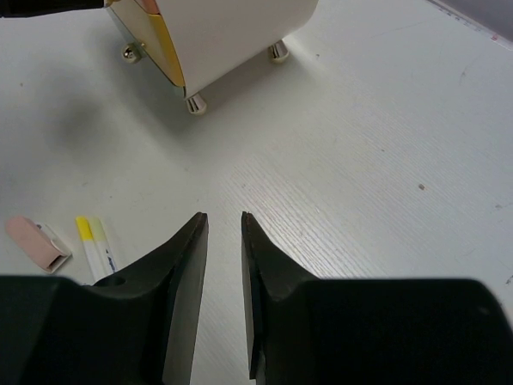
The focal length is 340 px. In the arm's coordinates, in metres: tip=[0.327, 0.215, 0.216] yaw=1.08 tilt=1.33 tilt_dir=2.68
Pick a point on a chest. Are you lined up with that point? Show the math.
Chest: pixel (238, 15)
Spot straight below the gripper: (252, 288)
Offset right in the image ≈ -0.001 m
Offset up in the image ≈ 0.203 m
Image right, in the arm's axes = (cos(yaw), sin(yaw)) = (cos(1.08), sin(1.08)) = (0.471, 0.882)
Image up, in the arm's axes = (-sin(yaw), cos(yaw)) = (-0.882, 0.471)
Move = offset right × image right + offset up × image up = -0.001 × (0.471, 0.882) + 0.203 × (-0.882, 0.471) = (-0.180, 0.095) m
Target = tip + move = (0.327, 0.215) + (-0.180, 0.095) = (0.147, 0.310) m
Distance to move = √((-0.180)² + 0.095²) = 0.204 m
Lined up (within 0.02 m)? 0.204 ≥ 0.02, so no
